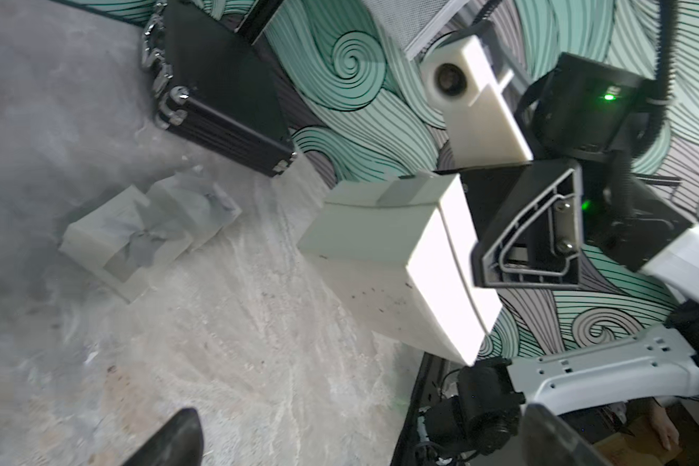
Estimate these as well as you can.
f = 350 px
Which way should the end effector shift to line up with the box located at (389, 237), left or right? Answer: I'm going with right.
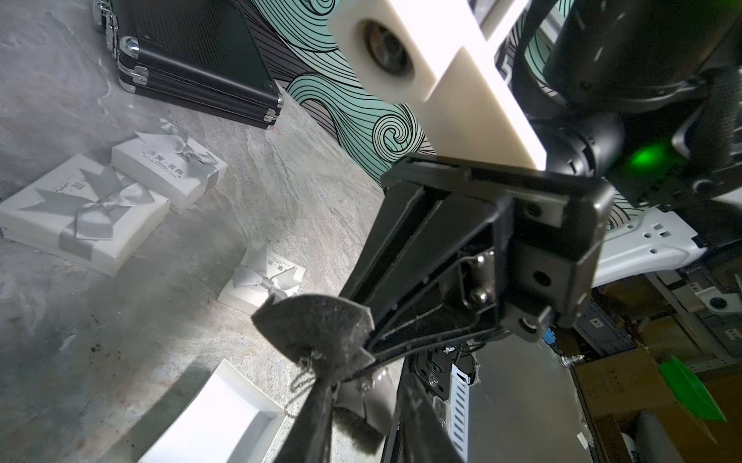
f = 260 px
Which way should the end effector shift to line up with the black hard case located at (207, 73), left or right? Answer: I'm going with left.
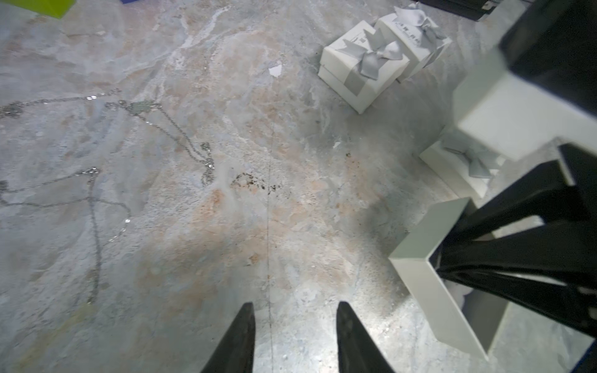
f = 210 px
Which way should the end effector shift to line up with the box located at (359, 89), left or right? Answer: I'm going with right.
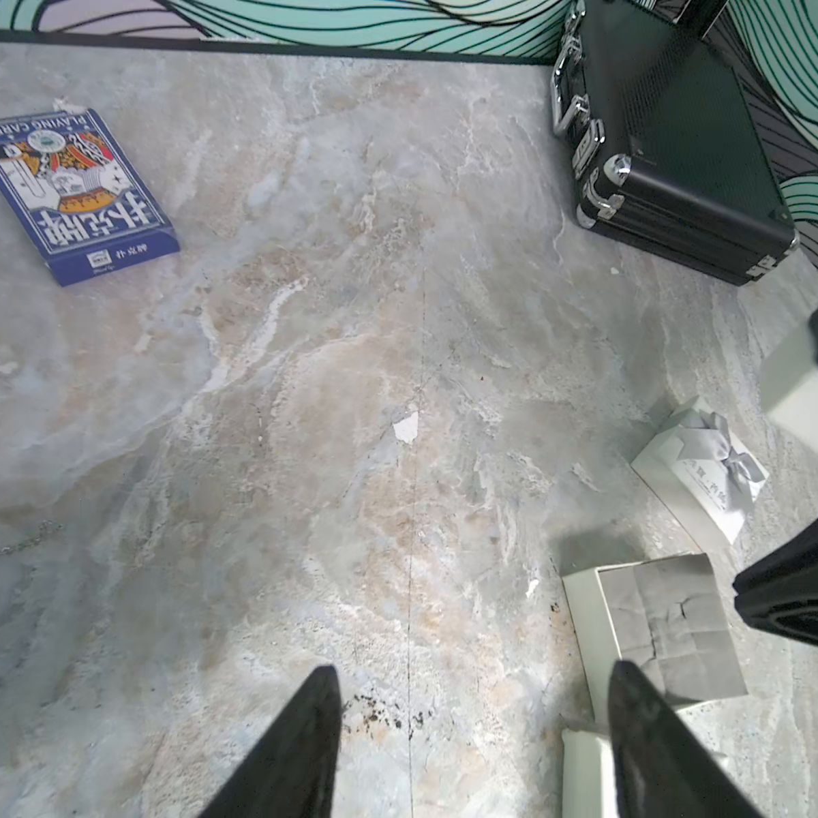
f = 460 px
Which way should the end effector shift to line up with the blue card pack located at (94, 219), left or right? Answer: I'm going with left.
